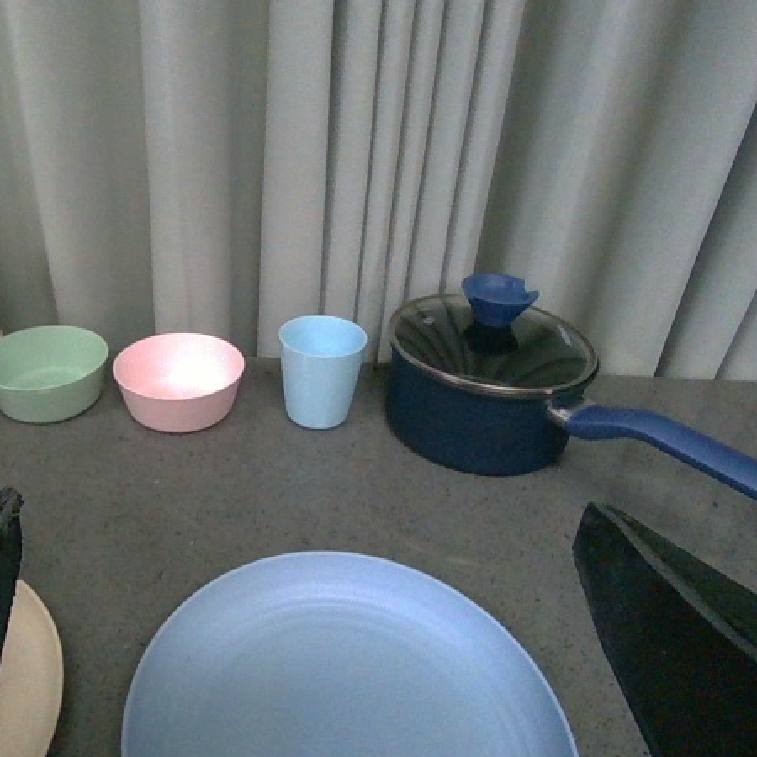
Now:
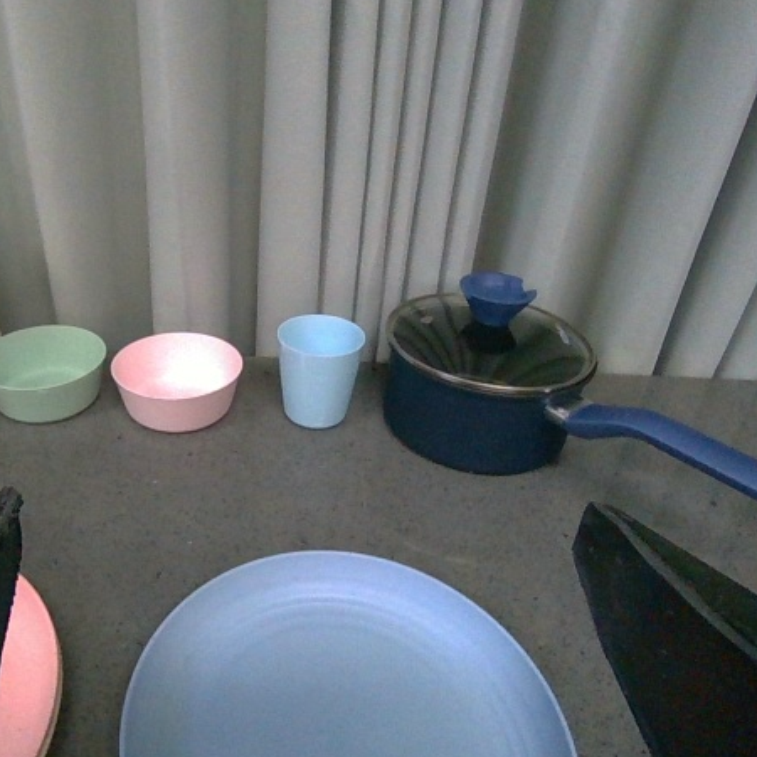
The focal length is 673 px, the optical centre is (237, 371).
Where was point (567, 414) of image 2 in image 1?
[569, 415]
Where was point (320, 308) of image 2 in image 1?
[322, 309]
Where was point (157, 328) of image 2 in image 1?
[159, 329]
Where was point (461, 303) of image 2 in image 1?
[463, 304]
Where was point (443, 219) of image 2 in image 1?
[445, 220]
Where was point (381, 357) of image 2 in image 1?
[382, 358]
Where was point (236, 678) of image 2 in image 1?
[238, 678]
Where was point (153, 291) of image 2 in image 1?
[155, 292]
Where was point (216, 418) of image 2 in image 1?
[217, 418]
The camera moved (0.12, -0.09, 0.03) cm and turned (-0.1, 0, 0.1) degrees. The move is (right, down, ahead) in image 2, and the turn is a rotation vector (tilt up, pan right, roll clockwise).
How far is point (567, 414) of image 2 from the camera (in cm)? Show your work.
Match in image 1: (569, 415)
Lens distortion: small
Corrected for the turn = (569, 415) rotated by (0.1, 0, -0.1) degrees = (569, 413)
Parallax in x = 569 − 567 = 2 px, too small to triangulate
Estimated depth ≈ 50.0 cm
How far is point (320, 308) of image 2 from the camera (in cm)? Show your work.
Match in image 1: (322, 309)
Lens distortion: small
Corrected for the turn = (322, 309) rotated by (0.1, 0, -0.1) degrees = (322, 308)
Parallax in x = 322 − 320 = 2 px, too small to triangulate
Estimated depth ≈ 67.3 cm
